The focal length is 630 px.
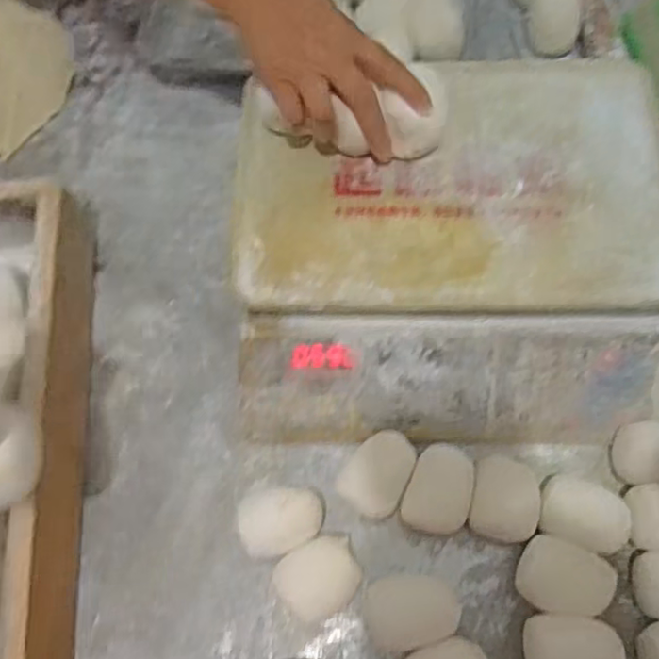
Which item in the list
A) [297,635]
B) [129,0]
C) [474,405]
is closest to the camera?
[297,635]

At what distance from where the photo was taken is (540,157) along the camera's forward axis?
51.4cm

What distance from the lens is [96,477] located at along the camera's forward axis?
1.675ft

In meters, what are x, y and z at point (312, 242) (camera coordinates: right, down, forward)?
(-0.012, -0.064, 0.494)

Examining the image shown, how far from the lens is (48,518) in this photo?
0.444m

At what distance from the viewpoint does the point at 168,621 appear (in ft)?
1.499

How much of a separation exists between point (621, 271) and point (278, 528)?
0.311 m

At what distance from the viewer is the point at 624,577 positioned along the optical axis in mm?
452

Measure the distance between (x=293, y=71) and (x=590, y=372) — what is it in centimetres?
31.1

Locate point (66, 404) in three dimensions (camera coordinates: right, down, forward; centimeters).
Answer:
(-20.7, 6.1, 50.3)

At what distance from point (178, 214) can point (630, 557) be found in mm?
495

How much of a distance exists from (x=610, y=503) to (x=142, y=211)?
48.8cm

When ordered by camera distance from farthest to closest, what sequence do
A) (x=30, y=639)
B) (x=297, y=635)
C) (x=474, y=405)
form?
1. (x=474, y=405)
2. (x=297, y=635)
3. (x=30, y=639)

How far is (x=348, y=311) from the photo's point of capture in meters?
0.468

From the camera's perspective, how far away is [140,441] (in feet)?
1.717

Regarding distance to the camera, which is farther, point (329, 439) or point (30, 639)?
point (329, 439)

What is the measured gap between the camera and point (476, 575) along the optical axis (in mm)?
459

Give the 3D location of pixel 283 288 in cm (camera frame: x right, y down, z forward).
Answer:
(-3.4, -2.9, 47.5)

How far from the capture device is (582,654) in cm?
41.1

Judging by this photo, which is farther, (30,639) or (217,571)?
(217,571)

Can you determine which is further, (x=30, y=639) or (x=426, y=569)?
(x=426, y=569)

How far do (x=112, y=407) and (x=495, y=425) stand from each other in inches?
12.53

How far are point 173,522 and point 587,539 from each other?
31.4cm
